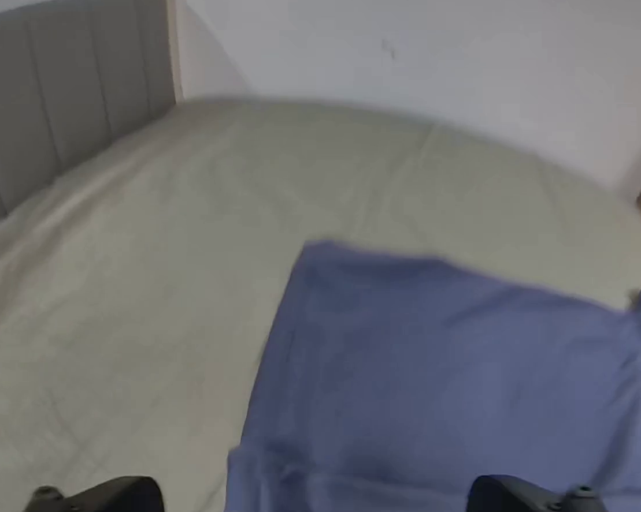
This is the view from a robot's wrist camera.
The range from the camera to the spot at x=302, y=81 is 33.6 inches.
The camera is separated from the spot at x=501, y=467 by 6.7 inches.
The spot at x=401, y=425 has a depth from the camera of 7.6 inches.
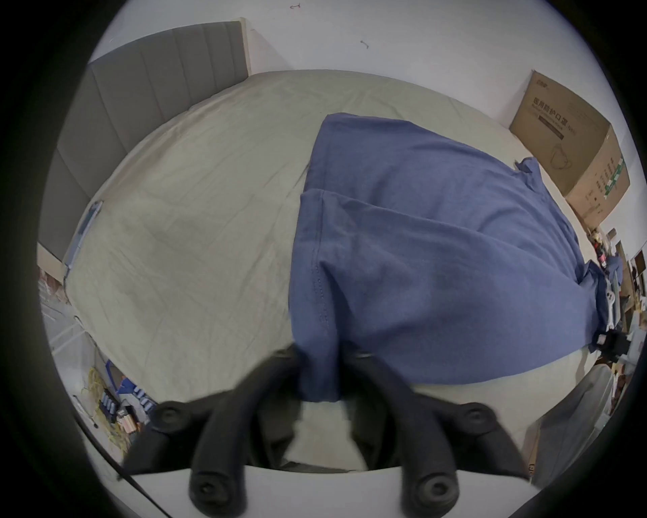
The range from the camera to the spot at x=294, y=159 is 7.9 inches.
The camera is separated from the spot at x=218, y=352 by 4.2 inches.
The spot at x=311, y=350 has a depth from the camera of 4.4 inches.
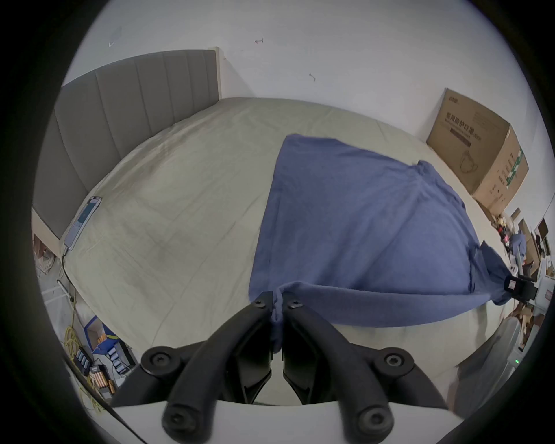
The range from the camera to the spot at x=379, y=273 is 7.2 inches.
The camera is separated from the spot at x=414, y=208 by 10.9 inches.
The spot at x=246, y=301 has a depth from the camera of 6.3 inches.
